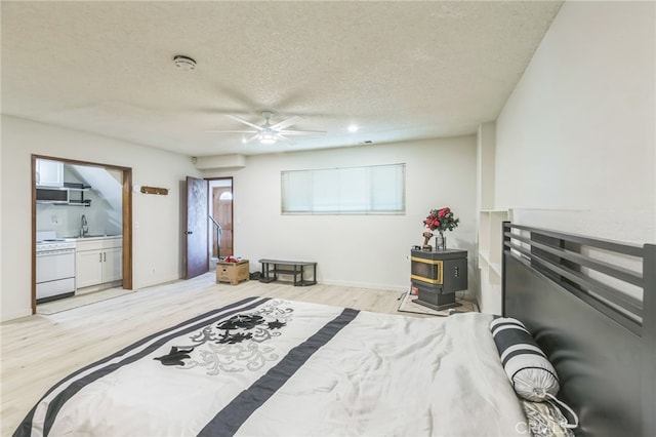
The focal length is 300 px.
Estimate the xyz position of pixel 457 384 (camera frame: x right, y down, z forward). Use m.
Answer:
(0.54, 0.69, 1.26)

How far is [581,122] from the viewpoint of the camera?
1.46 metres

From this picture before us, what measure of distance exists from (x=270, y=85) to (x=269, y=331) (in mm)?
2175

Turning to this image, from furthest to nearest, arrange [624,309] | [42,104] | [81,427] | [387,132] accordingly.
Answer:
[387,132] → [42,104] → [81,427] → [624,309]

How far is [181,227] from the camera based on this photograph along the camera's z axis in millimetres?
6434

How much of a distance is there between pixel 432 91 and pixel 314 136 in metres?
2.18

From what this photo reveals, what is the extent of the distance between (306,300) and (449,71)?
11.8 feet

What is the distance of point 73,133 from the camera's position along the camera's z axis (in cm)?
451

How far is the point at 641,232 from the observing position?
989 mm

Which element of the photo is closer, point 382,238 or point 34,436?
point 34,436

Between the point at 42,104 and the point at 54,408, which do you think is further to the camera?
the point at 42,104

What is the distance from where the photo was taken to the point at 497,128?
3809 millimetres

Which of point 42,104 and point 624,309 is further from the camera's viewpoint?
point 42,104

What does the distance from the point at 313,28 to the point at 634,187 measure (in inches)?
72.8

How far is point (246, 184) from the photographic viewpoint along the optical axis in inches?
259

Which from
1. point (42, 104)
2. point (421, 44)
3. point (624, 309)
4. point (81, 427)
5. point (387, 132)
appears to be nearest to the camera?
point (624, 309)

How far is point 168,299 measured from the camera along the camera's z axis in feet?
15.8

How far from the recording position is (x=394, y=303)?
4559 millimetres

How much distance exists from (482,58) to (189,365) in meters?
2.88

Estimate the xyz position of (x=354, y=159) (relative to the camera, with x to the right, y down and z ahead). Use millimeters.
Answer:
(485, -1095, 5648)

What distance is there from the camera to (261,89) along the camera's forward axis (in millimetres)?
2953

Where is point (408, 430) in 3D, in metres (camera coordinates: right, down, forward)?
(0.28, 0.74, 1.07)

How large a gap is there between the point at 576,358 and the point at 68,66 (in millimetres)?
3811
